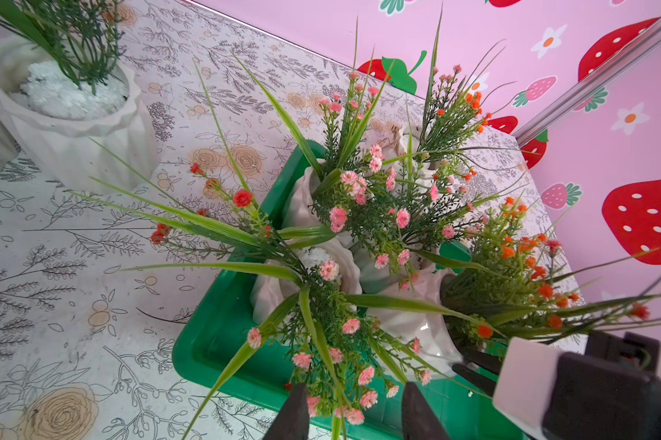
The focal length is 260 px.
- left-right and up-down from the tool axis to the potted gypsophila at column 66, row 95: Left: 0.224 metres and up: 0.093 metres.
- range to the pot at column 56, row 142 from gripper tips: 0.259 metres.
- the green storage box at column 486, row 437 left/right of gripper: Right.
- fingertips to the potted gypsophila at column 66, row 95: 0.294 metres.
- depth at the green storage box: 0.318 metres.
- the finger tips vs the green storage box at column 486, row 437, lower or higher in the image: Higher.
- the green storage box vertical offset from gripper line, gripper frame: Down: 0.253 metres.
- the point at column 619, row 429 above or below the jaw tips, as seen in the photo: Below.
